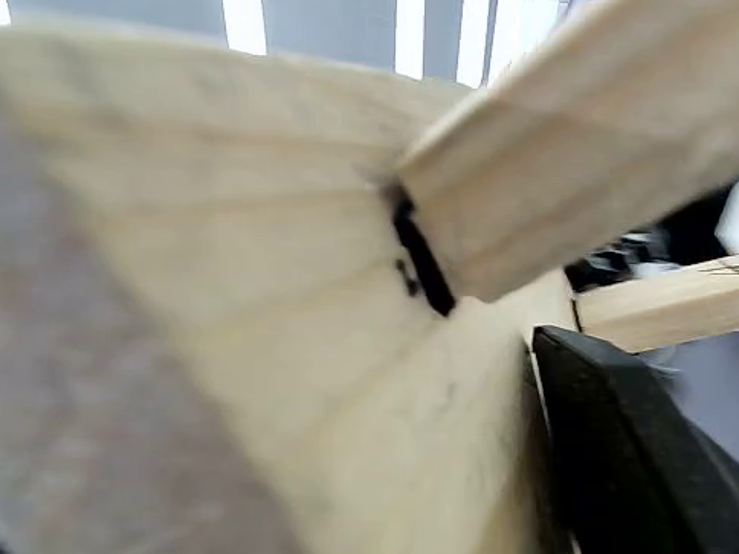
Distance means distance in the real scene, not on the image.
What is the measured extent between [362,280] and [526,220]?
0.072 ft

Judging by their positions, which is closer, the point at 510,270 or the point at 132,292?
the point at 132,292

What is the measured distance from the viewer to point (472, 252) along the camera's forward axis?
6.1 cm

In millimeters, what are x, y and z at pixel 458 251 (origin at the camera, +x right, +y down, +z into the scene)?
(12, -3, 61)

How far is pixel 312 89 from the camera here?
0.065 m

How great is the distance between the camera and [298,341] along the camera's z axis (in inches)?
1.84

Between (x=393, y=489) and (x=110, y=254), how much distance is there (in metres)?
0.035

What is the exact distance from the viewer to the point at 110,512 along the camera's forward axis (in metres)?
0.043

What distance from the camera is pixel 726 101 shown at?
2.04 inches

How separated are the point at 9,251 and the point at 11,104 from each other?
11 mm

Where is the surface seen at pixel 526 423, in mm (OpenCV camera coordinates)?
(26, 25, 75)

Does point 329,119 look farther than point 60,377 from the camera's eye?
Yes

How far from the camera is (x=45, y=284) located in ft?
0.131

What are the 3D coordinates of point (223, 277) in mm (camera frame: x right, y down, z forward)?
(-13, 0, 44)

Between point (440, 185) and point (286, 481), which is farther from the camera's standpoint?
point (440, 185)

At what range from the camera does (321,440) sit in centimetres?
4.3

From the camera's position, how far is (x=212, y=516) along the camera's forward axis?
4.1 centimetres

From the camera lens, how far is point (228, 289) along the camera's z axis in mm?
43

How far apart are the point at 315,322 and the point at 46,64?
3.1 cm
